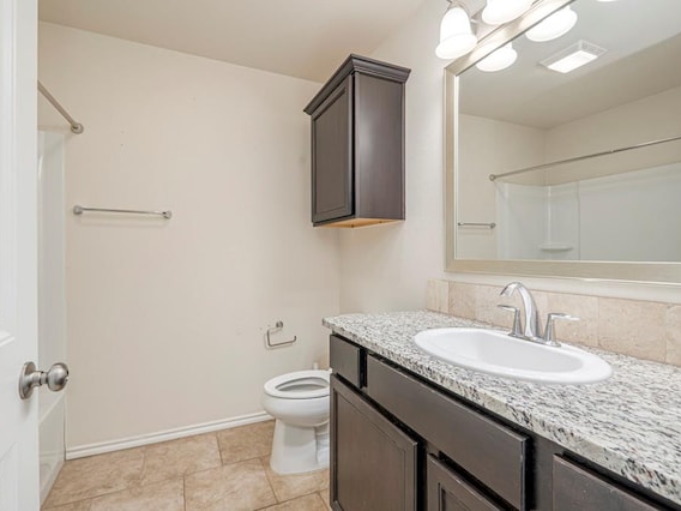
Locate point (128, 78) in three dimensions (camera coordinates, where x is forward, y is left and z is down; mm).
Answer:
(1968, 1280, -1067)

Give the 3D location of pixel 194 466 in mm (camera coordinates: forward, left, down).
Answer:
(1795, 799, 1152)

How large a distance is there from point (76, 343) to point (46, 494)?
72 centimetres

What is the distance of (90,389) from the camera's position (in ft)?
6.19

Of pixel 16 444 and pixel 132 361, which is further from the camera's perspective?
pixel 132 361

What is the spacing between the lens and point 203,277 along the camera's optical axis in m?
2.15

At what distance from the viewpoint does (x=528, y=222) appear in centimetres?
124

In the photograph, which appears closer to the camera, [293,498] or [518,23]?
[518,23]

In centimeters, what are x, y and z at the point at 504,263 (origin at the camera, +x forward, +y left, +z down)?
(130, -63, 3)

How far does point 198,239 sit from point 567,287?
1.97 m

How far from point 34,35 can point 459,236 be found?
148cm

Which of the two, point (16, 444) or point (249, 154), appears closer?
point (16, 444)

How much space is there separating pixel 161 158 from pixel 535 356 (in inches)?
85.8

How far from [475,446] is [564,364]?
0.40 meters

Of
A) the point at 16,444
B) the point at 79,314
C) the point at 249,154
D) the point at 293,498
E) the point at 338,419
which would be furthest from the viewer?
the point at 249,154

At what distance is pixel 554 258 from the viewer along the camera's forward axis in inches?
44.9

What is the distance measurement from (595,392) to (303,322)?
1962 millimetres

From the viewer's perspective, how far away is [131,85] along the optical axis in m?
1.97

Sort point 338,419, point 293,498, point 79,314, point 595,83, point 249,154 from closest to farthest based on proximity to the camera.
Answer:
point 595,83
point 338,419
point 293,498
point 79,314
point 249,154

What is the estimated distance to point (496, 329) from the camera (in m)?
1.25

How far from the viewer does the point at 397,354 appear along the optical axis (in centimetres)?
95

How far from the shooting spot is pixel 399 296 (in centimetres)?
188

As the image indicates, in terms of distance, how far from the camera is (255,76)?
2292mm
